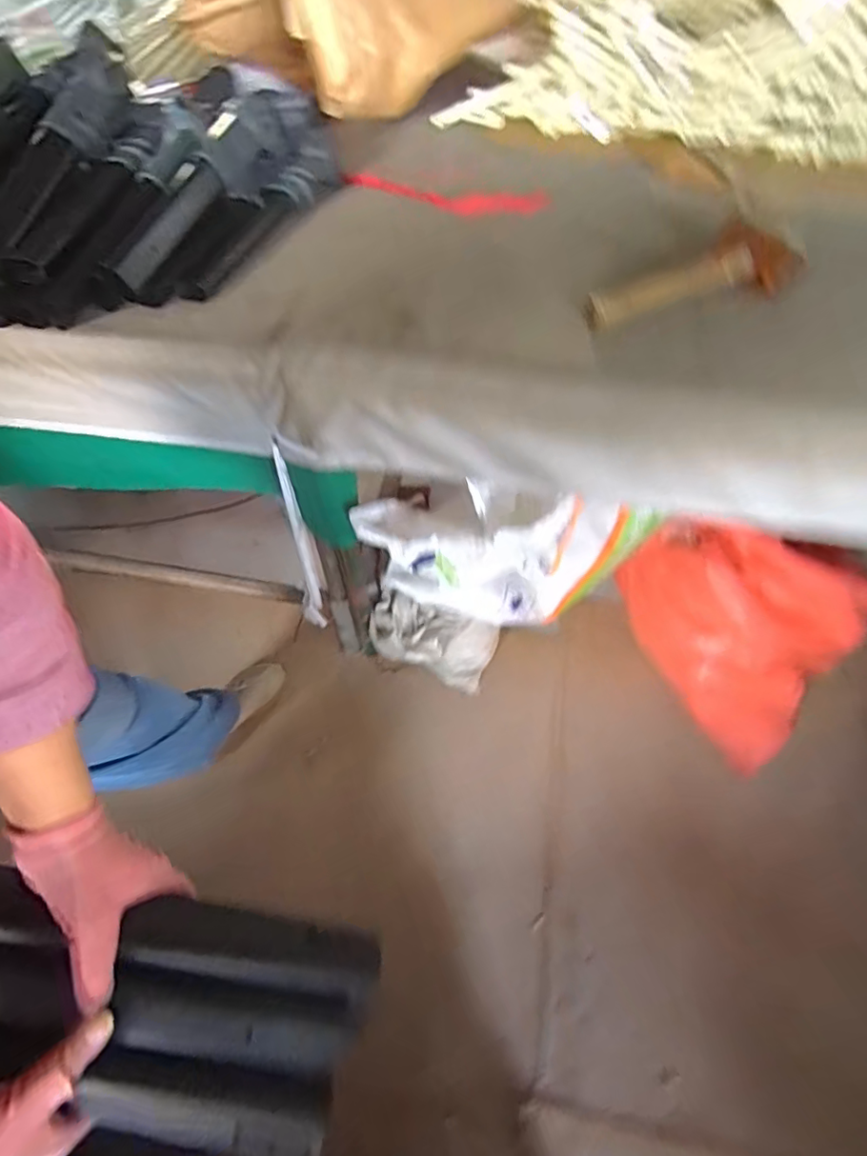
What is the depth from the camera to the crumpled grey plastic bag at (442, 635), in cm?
110.6
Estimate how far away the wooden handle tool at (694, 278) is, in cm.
62.3
